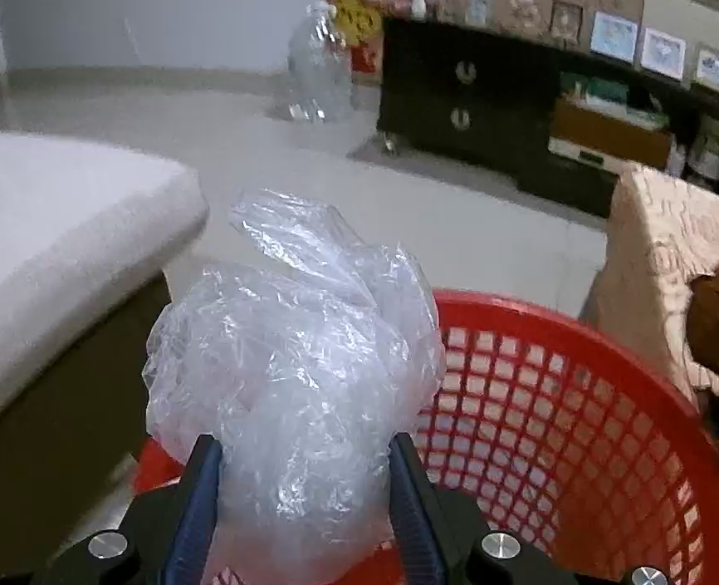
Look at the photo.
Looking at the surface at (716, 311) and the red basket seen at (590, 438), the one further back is the red basket seen at (590, 438).
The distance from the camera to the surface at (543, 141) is 134.8 cm.
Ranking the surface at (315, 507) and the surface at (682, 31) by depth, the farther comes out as the surface at (682, 31).
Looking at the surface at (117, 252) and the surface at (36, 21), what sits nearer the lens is the surface at (117, 252).
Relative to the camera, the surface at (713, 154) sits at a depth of 125.1 cm.
